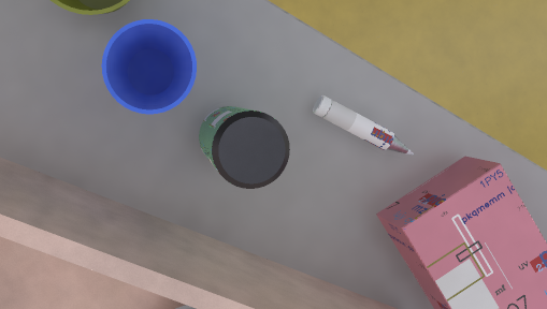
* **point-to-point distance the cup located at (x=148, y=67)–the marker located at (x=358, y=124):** 19 cm.
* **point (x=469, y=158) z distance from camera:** 58 cm.
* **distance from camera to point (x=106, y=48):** 41 cm.
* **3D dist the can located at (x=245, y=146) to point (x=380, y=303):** 25 cm.
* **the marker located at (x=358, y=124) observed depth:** 55 cm.
